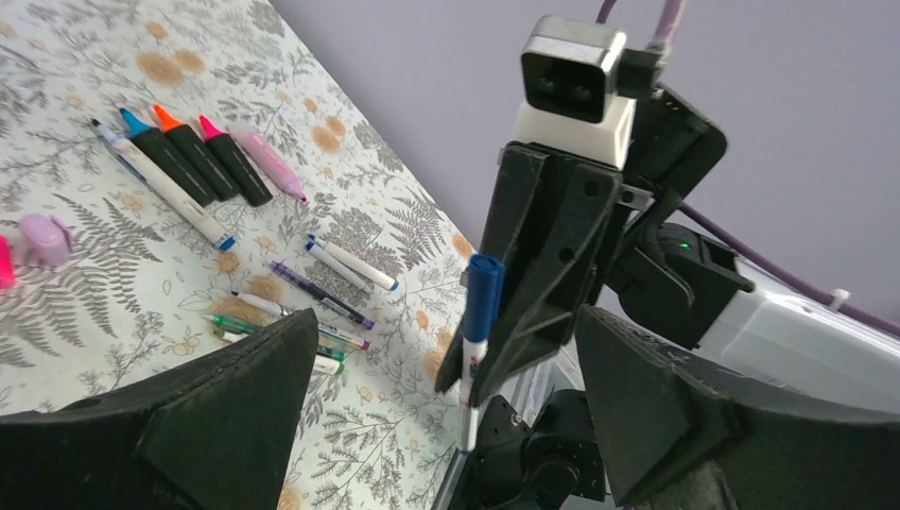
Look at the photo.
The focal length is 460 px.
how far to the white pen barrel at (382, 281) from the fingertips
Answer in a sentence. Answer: It measures 356 millimetres.
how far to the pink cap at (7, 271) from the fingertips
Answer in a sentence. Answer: It measures 285 millimetres.
